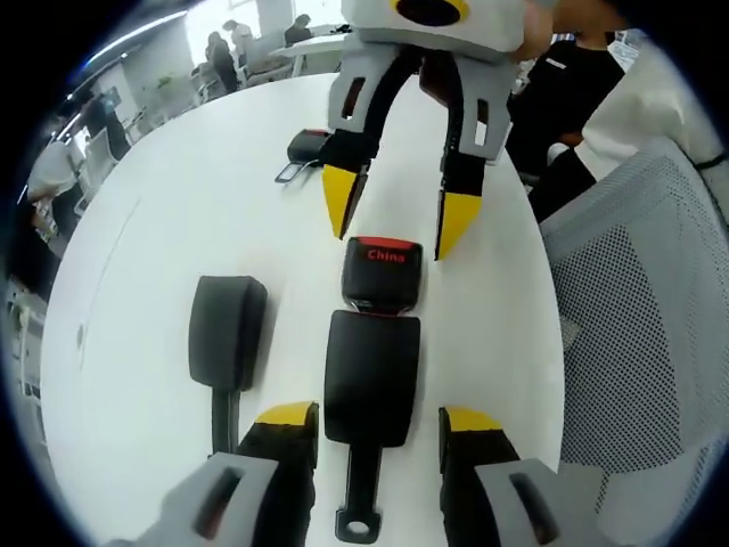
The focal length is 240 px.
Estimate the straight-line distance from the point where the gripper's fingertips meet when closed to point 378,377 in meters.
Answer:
0.01

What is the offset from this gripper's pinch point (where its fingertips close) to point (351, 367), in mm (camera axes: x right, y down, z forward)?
(-15, -17, 6)

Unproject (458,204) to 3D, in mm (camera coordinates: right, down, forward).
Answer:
(48, -47, 122)

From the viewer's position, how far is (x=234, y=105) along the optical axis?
30.5 centimetres

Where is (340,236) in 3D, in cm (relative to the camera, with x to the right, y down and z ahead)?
(-2.1, -3.3, 15.0)

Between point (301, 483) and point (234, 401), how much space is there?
0.10 m

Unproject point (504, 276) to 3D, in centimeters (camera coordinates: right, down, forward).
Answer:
(10.4, -1.0, 17.0)

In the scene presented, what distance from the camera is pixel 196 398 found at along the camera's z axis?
0.410 ft

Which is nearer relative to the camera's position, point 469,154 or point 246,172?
point 469,154

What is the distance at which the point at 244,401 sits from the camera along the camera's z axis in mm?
126

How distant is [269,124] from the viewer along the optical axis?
253 mm

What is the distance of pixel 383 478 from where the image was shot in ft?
0.37

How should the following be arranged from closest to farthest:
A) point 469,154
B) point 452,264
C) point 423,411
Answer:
1. point 469,154
2. point 423,411
3. point 452,264

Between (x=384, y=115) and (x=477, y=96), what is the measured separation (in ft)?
0.18

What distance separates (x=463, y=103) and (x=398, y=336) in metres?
0.13

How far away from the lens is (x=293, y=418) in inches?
3.42

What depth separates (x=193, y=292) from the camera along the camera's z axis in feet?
0.51

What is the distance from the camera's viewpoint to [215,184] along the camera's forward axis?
203mm

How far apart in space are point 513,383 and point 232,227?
0.826 ft

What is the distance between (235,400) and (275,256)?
10.6 cm

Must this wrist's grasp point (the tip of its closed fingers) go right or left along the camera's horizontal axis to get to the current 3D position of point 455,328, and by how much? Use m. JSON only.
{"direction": "right", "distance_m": 0.051}

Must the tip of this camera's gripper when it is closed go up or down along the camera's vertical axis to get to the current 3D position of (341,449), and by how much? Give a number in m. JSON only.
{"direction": "down", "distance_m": 0.037}

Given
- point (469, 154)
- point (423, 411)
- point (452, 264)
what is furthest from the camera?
point (452, 264)

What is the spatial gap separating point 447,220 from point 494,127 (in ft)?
0.20

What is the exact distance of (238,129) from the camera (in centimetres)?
25.4

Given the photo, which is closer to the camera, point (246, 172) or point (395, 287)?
point (395, 287)
